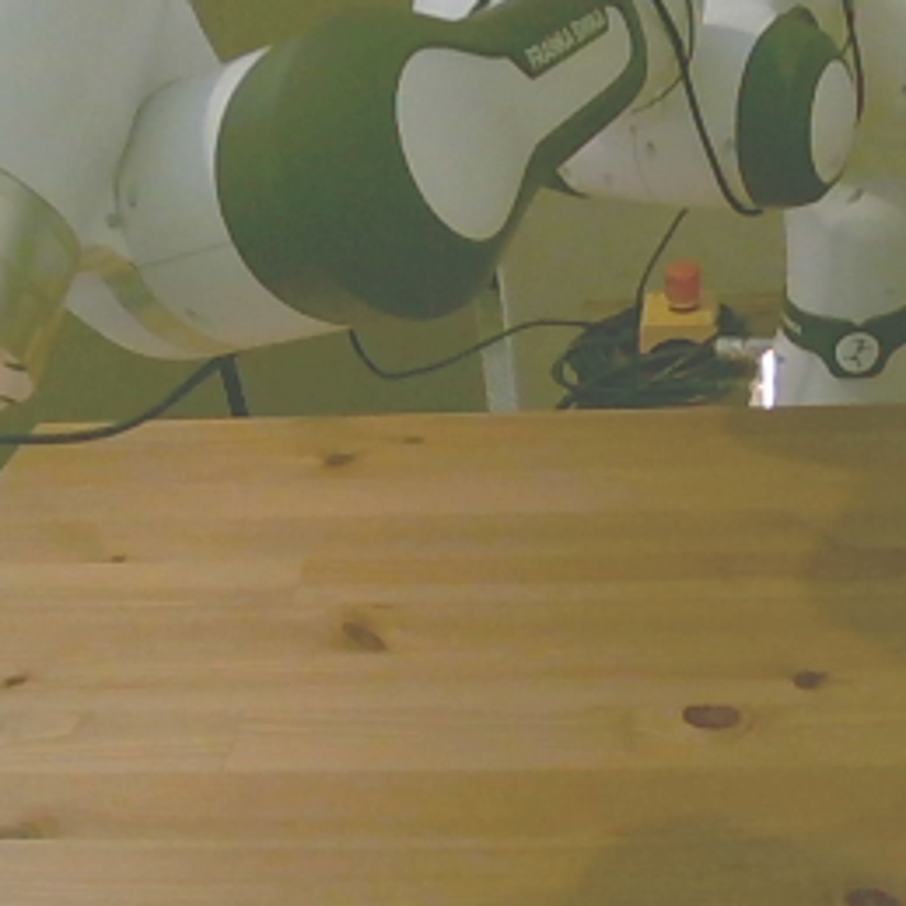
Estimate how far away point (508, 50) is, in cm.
46.5
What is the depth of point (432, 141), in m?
0.41
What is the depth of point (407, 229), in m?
0.41
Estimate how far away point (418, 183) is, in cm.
40.4
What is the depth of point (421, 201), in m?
0.41
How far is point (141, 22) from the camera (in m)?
0.43
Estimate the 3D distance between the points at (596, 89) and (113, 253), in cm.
19.8
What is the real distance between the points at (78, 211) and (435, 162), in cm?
11.0
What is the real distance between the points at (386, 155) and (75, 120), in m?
0.10
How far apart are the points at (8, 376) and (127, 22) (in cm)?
11.8
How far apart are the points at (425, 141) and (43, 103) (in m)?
0.11
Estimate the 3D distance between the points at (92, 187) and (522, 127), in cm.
14.1
